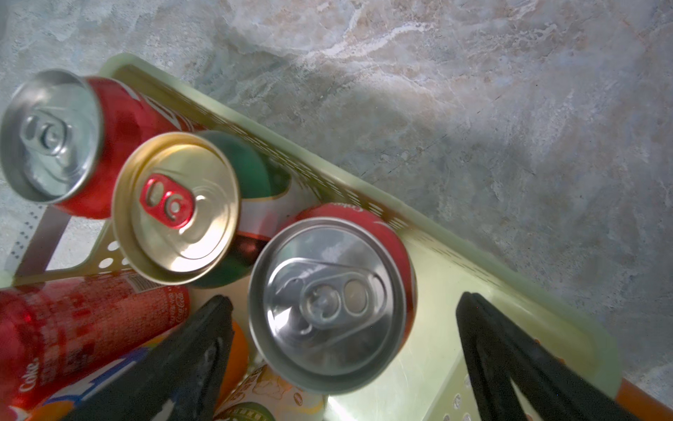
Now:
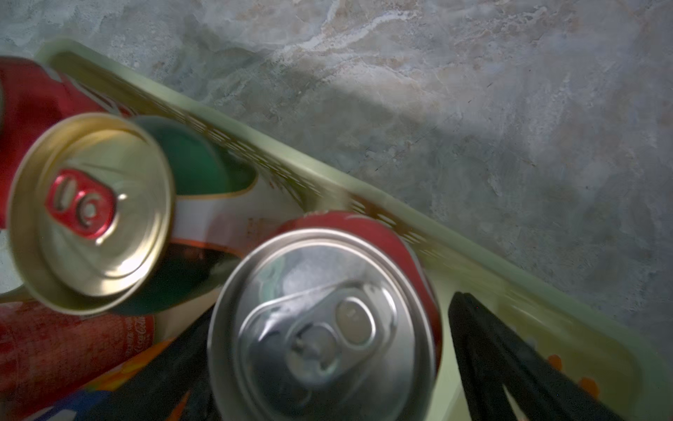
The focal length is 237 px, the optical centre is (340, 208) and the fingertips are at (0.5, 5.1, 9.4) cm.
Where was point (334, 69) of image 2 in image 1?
[354, 76]
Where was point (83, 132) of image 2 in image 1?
[166, 145]
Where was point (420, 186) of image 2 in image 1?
[428, 189]
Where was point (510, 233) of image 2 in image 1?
[508, 234]
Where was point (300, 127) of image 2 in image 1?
[321, 130]
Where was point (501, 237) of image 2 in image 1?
[499, 237]
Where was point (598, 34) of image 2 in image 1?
[604, 53]
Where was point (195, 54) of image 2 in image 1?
[225, 56]
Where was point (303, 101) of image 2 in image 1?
[324, 105]
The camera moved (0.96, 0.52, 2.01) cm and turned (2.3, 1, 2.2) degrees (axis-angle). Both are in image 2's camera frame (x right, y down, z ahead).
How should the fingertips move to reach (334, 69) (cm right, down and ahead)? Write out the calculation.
Same point in image 1: (354, 76)
Lens distortion: small
Without the rotation = (354, 76) rotated by (-2.3, -1, -2.2) degrees = (345, 88)
Disparity in y = 88 - 69 = 19 px
Pixels from centre = 88 - 208 = -120 px
Depth = (focal length * move down - pixels from centre * move ahead) / disparity = (237 * 0.52 - (-120) * 2.01) / 19 = (123.24 - (-241.2)) / 19 = 364.44 / 19 = 19.2 cm
Right of the camera ~ -0.5 cm
Down from the camera ~ -10.5 cm
Offset = (right, down, depth) - fingertips = (-0.5, -10.5, 19.2) - (0.5, 5.1, 9.4) = (-1.0, -15.6, 9.8) cm
Would the fingertips close on that exact spot? no
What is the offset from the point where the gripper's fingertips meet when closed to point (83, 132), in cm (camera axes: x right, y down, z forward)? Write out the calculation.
Same point in image 1: (166, 145)
Lens distortion: small
Without the rotation = (166, 145) rotated by (-2.3, -1, -2.2) degrees = (159, 161)
Disparity in x = 159 - 83 = 76 px
Pixels from centre = 159 - 340 = -181 px
Depth = (focal length * move right - pixels from centre * move ahead) / disparity = (237 * 0.96 - (-181) * 2.01) / 76 = (227.52 - (-363.81)) / 76 = 591.33 / 76 = 7.8 cm
Right of the camera ~ -8.5 cm
Down from the camera ~ -2.3 cm
Offset = (right, down, depth) - fingertips = (-8.5, -2.3, 7.8) - (0.5, 5.1, 9.4) = (-9.0, -7.4, -1.6) cm
Would the fingertips close on that exact spot? no
